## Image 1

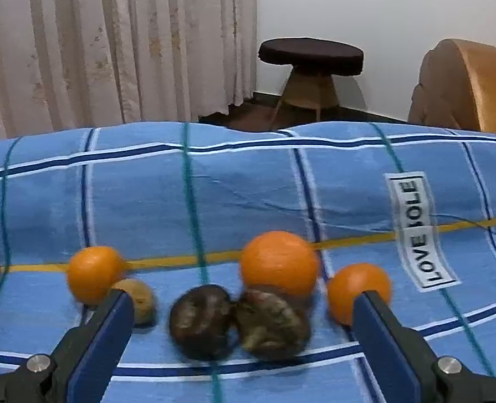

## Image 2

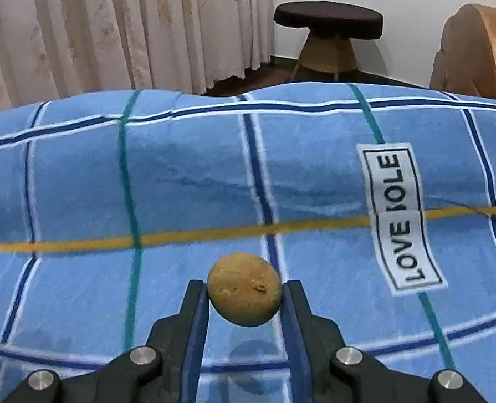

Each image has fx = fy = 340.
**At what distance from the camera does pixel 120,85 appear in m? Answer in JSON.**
{"result_m": 1.209}

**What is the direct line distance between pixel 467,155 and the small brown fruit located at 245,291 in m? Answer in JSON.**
{"result_m": 0.178}

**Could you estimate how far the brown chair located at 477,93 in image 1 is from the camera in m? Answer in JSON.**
{"result_m": 0.868}

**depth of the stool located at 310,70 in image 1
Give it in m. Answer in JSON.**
{"result_m": 1.775}

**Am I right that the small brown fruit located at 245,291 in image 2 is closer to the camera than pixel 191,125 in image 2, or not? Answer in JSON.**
{"result": true}

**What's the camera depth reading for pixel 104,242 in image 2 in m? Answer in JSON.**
{"result_m": 0.194}

